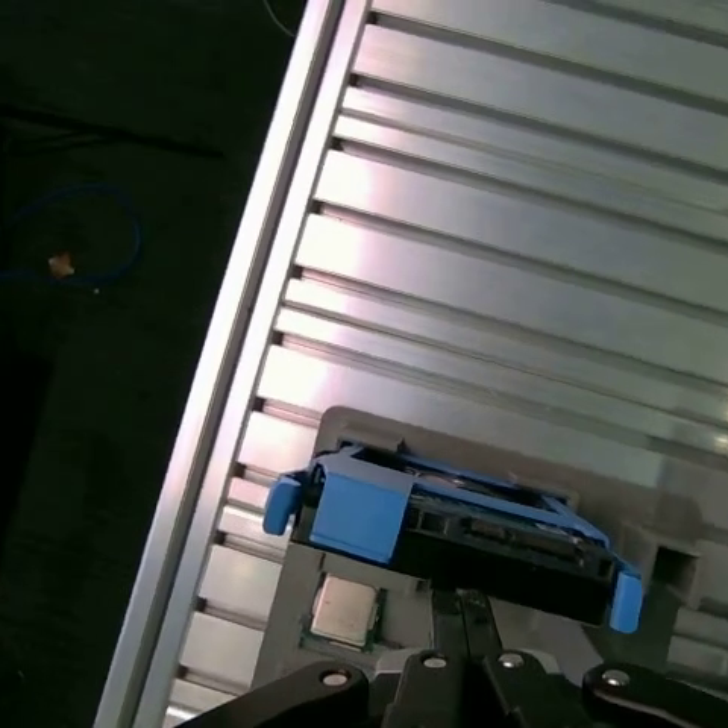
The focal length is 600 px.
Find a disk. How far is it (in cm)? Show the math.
Location: (470, 533)
Endpoints: (278, 478), (641, 579)
Size in the image = sqrt((641 - 278)^2 + (579 - 478)^2) = 377 px
True size: about 11.2 cm
Distance from the camera = focal length * true size / size in the image = 600 * 11.2 / 377 = 17.8 cm
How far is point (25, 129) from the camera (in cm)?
118.6
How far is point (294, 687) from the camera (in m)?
0.103
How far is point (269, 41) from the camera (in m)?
1.199
